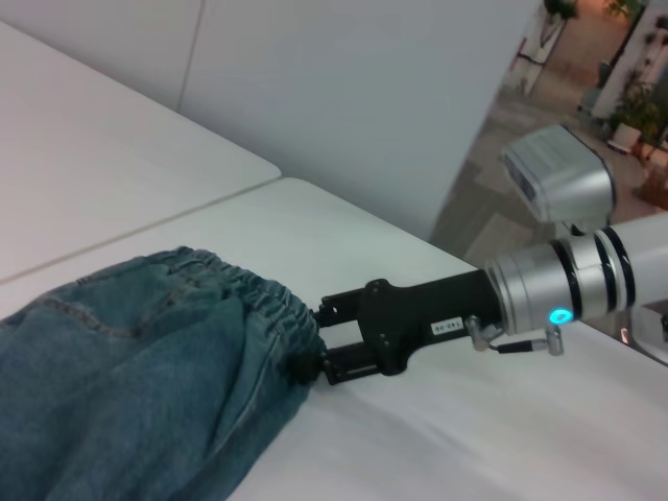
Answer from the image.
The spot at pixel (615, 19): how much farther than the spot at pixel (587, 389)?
350.8 cm

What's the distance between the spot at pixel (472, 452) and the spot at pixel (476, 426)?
3.2 cm

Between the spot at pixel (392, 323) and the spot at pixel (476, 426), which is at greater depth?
the spot at pixel (476, 426)

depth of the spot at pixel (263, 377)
40.0 cm

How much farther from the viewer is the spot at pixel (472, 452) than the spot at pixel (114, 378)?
8.3 cm

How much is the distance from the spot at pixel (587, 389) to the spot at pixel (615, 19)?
417.9 cm

